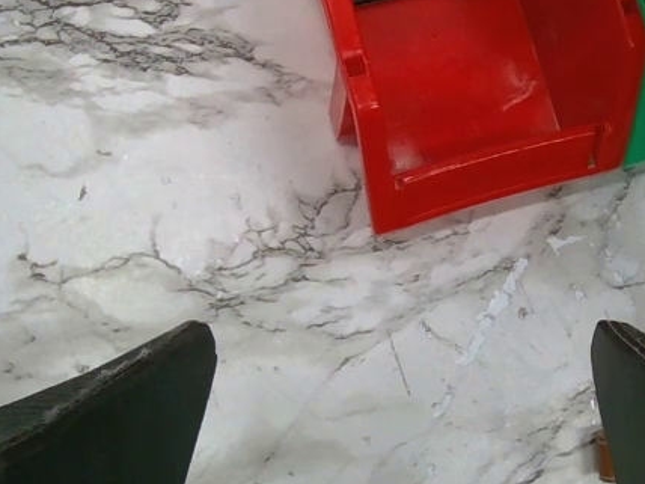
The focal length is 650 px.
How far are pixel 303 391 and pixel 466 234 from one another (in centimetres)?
10.4

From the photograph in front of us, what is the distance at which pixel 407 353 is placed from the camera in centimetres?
29.9

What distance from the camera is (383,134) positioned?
24.1cm

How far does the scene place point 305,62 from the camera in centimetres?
31.4

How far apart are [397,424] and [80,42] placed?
0.221 meters

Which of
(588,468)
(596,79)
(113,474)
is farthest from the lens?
(588,468)

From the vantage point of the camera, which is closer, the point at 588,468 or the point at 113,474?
the point at 113,474

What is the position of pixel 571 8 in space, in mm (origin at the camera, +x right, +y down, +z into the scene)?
(110, -104, 275)

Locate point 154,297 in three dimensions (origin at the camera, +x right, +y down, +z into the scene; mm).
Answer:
(-71, 24, 299)

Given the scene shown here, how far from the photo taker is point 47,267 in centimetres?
29.9

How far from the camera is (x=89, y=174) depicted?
30.5 centimetres

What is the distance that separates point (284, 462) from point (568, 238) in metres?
0.170

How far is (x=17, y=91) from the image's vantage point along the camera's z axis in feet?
1.011

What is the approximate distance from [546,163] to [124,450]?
8.47 inches

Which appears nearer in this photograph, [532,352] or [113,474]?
[113,474]

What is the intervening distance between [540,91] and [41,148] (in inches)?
9.06

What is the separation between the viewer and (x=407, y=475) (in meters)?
0.293

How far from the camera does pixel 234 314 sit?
29.9cm

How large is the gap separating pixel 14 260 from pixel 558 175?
0.235 m

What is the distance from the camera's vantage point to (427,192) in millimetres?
266

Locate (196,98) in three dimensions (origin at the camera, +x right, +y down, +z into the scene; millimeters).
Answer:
(-55, -65, 310)

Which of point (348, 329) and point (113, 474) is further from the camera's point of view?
point (348, 329)

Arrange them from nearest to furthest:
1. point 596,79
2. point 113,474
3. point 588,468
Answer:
1. point 113,474
2. point 596,79
3. point 588,468
